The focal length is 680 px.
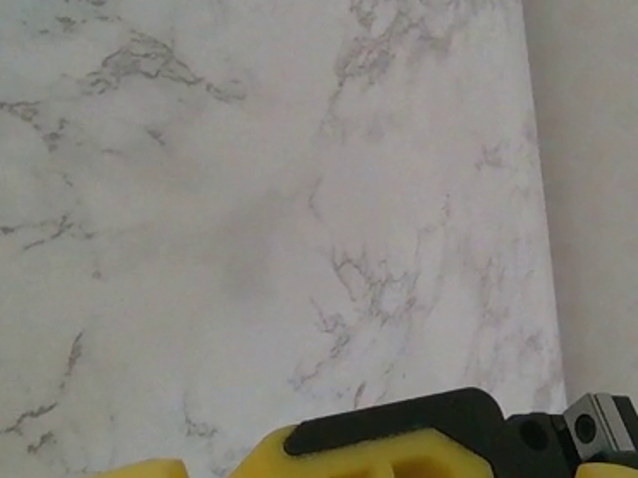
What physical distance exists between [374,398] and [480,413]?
18.8 centimetres

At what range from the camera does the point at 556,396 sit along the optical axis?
2.128 ft

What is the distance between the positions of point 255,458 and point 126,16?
129 mm

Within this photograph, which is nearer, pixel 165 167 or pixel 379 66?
pixel 165 167

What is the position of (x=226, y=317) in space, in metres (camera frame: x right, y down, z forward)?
(-0.029, 0.025, 0.215)

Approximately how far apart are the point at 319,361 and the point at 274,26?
12.6 cm

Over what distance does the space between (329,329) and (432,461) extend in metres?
0.160

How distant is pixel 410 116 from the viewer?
35.7cm

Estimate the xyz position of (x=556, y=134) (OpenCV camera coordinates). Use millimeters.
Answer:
(239, -104, 666)

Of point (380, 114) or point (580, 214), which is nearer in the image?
point (380, 114)

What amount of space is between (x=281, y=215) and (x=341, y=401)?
83mm

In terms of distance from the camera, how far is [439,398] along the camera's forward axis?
0.117 meters

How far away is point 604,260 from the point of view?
0.684 meters

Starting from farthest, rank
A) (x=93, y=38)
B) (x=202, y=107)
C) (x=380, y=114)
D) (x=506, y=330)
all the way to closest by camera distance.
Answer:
(x=506, y=330) → (x=380, y=114) → (x=202, y=107) → (x=93, y=38)

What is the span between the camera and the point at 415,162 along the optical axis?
0.358 meters

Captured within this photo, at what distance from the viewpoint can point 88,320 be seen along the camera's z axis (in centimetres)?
17.0

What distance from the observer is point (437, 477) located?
0.363ft

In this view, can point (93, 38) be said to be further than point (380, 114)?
No

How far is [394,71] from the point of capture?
34.2 cm

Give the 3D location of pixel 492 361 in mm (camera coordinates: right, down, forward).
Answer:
(123, 87, 463)

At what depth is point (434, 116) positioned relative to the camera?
38.9 cm

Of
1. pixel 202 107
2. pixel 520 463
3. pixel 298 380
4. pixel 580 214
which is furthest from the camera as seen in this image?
pixel 580 214

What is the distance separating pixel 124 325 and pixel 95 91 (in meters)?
0.060
